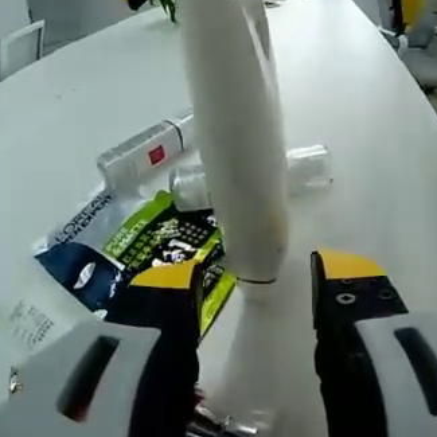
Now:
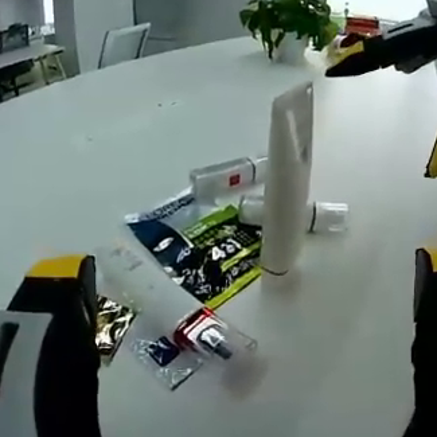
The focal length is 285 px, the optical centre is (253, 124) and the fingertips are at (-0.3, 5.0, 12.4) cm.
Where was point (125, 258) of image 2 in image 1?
[30, 320]
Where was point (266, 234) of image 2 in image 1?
[226, 216]
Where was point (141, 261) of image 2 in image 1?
[51, 320]
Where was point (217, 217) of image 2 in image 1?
[146, 213]
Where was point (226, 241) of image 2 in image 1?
[168, 246]
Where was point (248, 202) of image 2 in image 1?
[182, 179]
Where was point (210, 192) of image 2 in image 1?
[129, 181]
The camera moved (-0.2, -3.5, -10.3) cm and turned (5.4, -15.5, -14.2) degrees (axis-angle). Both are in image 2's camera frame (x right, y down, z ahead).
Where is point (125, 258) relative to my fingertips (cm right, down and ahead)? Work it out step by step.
Same point in image 1: (30, 320)
Lens distortion: too large to triangulate
Depth ≈ 20.9 cm
Right of the camera ≈ -11.1 cm
Down from the camera ≈ 11.7 cm
Offset = (right, down, depth) − fingertips = (-11.1, 11.7, 20.9) − (-0.3, 5.0, 12.4) = (-10.8, 6.7, 8.5) cm
Between the fingers? no
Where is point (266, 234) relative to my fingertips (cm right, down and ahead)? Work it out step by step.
Same point in image 1: (226, 216)
Lens distortion: too large to triangulate
Depth ≈ 19.9 cm
Right of the camera ≈ 1.0 cm
Down from the camera ≈ 8.1 cm
Offset = (right, down, depth) − fingertips = (1.0, 8.1, 19.9) − (-0.3, 5.0, 12.4) = (1.3, 3.1, 7.5) cm
Between the fingers? no
